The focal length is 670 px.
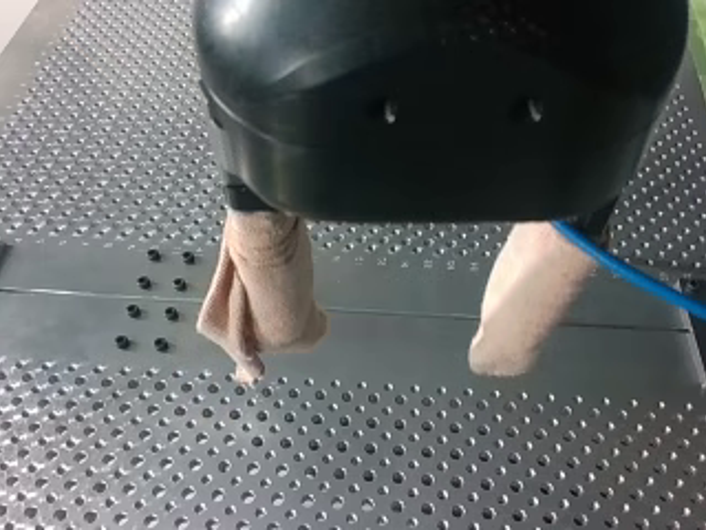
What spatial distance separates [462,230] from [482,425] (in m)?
0.192

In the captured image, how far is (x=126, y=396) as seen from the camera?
1.623ft

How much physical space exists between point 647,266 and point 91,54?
638mm

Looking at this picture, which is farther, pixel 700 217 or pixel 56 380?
pixel 700 217

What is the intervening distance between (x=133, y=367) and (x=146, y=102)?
33.3cm

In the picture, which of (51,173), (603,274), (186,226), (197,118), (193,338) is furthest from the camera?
(197,118)

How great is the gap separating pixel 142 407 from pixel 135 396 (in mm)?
11

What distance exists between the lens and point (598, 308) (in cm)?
54.5

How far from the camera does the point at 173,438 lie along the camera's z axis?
47.8cm

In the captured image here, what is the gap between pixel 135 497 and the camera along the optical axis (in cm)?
44.5

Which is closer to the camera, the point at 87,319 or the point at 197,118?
the point at 87,319

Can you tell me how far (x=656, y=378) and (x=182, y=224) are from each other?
16.40 inches

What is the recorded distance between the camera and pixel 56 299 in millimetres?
555

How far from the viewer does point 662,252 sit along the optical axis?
58.3cm

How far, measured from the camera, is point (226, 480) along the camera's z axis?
45.2cm

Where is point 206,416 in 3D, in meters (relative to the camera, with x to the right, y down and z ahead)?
(-0.107, 0.110, 0.489)

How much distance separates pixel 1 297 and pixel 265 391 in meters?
0.240

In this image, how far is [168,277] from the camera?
569 millimetres

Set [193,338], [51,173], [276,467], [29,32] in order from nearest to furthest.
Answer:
[276,467] < [193,338] < [51,173] < [29,32]

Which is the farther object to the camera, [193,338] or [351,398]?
[193,338]

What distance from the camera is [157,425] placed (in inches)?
18.90

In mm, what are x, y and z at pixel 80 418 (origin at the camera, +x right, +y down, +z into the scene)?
(-197, 111, 488)

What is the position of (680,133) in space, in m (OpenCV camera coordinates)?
(0.335, -0.134, 0.687)
